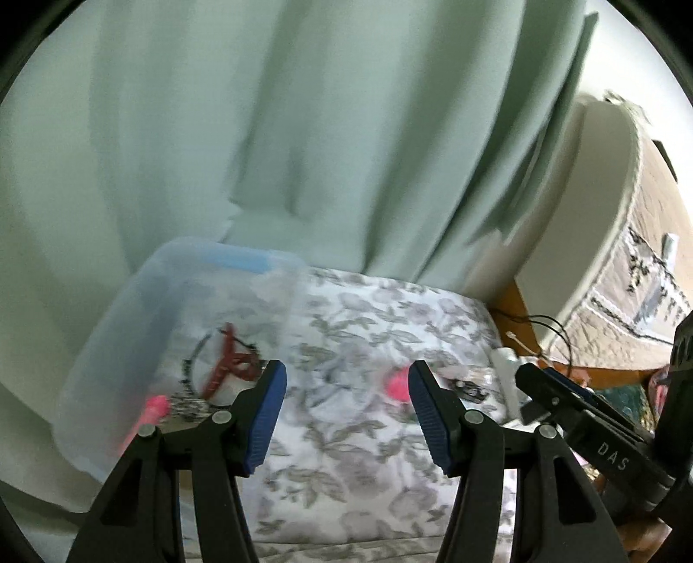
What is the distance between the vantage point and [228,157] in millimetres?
362

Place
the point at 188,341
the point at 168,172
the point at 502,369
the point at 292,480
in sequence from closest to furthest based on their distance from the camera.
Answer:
the point at 292,480 → the point at 168,172 → the point at 188,341 → the point at 502,369

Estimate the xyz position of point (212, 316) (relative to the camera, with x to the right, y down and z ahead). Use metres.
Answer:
(-0.226, 0.032, 0.415)

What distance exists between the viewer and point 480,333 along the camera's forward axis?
50.7 centimetres

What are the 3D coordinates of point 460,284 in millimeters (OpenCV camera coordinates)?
(267, -30, 576)

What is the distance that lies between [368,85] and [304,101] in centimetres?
9.1

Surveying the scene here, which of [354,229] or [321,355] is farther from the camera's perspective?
[354,229]

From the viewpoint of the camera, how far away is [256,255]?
0.305 metres

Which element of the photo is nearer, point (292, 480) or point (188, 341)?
point (292, 480)

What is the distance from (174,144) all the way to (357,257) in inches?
15.32

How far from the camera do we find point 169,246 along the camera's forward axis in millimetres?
283

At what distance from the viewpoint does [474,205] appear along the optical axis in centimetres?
39.4

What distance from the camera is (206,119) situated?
0.278 m

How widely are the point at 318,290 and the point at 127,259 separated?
0.352 meters

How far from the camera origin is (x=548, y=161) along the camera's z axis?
280mm

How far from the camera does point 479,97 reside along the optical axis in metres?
0.250

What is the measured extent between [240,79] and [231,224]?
0.295m

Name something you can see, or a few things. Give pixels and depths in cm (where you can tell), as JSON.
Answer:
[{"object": "flowered cloth", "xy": [368, 455], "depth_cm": 30.6}, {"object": "clear plastic container", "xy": [130, 312]}, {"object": "green curtain", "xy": [303, 152], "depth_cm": 34.9}]
